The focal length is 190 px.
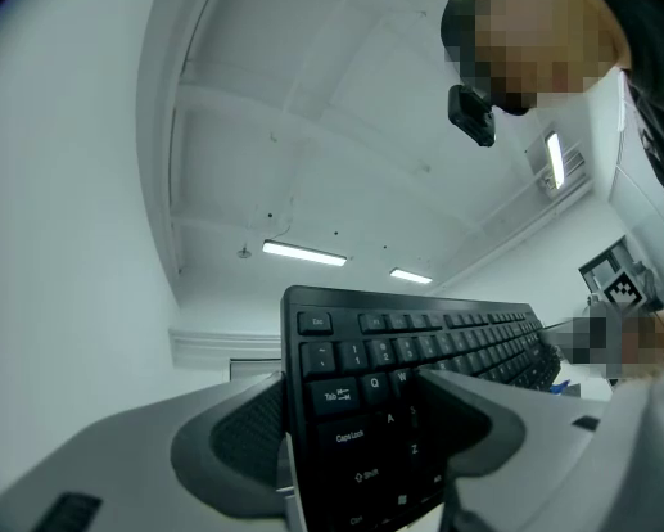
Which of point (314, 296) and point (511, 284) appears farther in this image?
point (511, 284)

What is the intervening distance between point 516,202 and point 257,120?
4.385m

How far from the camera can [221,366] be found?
99.91 inches

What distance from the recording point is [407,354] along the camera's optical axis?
10.5 cm

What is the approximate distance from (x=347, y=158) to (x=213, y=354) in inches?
129.32

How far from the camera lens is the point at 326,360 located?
3.83 inches

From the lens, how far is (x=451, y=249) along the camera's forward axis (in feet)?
12.177

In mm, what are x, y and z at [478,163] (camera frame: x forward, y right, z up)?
(2186, 2059, 1514)

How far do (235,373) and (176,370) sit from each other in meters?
0.901

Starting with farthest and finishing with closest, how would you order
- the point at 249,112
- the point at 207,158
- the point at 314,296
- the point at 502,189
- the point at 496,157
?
1. the point at 502,189
2. the point at 496,157
3. the point at 207,158
4. the point at 249,112
5. the point at 314,296

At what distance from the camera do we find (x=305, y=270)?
347.7 cm

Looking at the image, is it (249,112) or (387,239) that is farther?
(387,239)

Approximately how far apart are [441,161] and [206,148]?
2.771 m

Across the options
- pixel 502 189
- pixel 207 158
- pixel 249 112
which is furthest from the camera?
pixel 502 189

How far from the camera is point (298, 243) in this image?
10.030 ft

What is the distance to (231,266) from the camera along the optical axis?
3.060m

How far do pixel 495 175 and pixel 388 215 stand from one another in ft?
6.178

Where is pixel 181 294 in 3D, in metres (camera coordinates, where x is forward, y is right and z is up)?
(2.589, -2.324, -0.410)

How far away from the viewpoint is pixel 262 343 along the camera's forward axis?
9.057 ft

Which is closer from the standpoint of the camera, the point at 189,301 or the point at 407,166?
the point at 407,166

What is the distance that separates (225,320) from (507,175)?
5044 millimetres

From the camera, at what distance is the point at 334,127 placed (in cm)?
179.3

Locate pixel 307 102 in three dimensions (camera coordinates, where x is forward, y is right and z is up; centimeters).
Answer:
(156.0, -25.5, 156.4)
